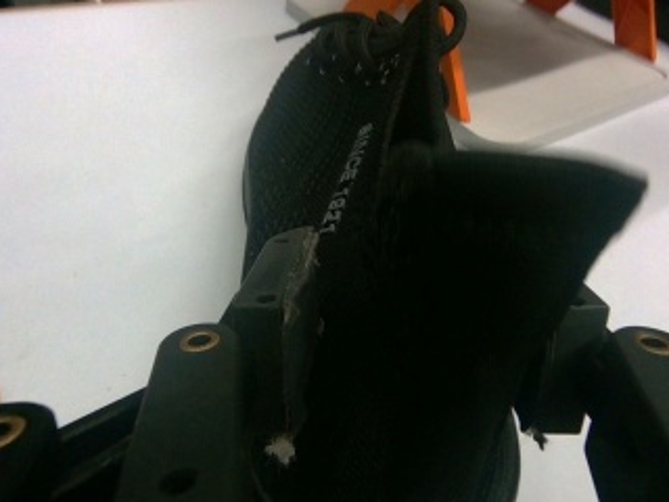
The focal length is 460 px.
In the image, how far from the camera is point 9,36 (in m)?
0.318

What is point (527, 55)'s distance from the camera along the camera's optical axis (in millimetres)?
362

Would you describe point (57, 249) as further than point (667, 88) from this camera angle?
No

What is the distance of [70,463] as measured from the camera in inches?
2.47

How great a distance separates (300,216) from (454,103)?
0.171m

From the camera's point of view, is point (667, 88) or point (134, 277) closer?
point (134, 277)

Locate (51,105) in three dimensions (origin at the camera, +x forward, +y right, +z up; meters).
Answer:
(0.266, -0.162, 0.083)

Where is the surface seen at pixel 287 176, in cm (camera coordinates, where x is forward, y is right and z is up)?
(16.6, -1.7, 2.7)

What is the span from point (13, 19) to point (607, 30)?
536 mm

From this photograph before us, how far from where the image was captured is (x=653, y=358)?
0.064 meters

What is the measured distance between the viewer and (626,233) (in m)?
0.233

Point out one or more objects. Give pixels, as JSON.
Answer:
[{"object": "shoe", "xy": [406, 314]}]

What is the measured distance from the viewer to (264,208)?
0.550 ft

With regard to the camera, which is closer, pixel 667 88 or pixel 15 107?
pixel 15 107

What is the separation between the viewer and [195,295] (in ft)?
0.603

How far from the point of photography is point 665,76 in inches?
14.24

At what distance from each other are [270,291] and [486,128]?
241mm

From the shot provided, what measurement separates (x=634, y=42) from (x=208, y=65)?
358 mm
